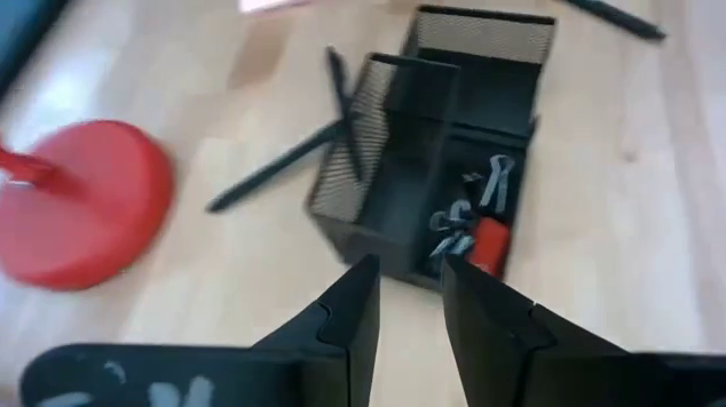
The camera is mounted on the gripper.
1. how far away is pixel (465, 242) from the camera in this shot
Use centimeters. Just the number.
23.3
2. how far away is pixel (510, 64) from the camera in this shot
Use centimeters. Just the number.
30.8
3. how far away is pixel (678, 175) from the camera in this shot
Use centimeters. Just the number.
26.1
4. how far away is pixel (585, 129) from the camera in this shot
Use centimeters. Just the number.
28.7
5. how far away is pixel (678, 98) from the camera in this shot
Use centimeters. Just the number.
28.7
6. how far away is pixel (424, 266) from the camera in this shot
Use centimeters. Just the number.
23.4
